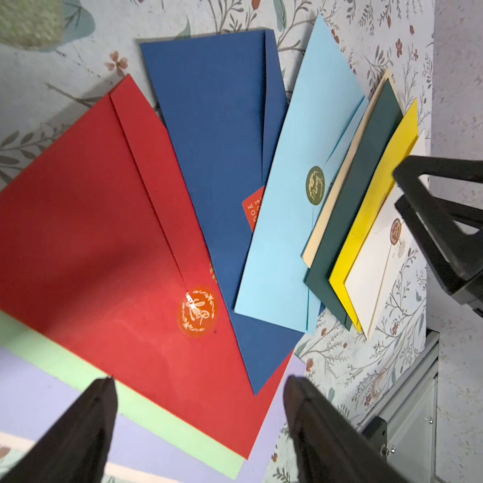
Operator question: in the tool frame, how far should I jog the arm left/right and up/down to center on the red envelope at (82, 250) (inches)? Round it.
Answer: Left by 2 in, then up by 1 in.
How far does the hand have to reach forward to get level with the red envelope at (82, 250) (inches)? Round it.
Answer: 2 in.
